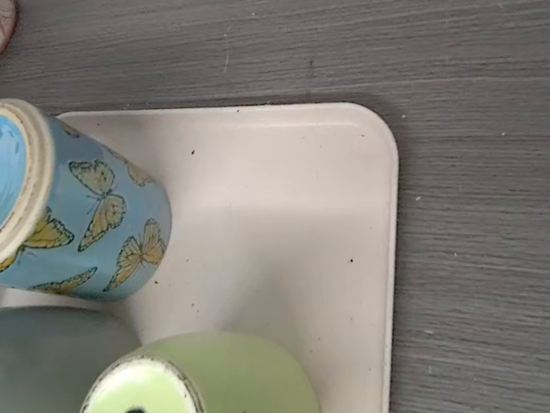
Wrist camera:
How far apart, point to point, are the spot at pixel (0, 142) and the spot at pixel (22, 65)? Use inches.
8.5
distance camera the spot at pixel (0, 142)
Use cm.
26.1
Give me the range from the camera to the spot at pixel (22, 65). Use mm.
444
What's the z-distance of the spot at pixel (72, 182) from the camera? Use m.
0.267
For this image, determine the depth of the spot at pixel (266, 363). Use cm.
26.4
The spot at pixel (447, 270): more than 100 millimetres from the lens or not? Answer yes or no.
yes
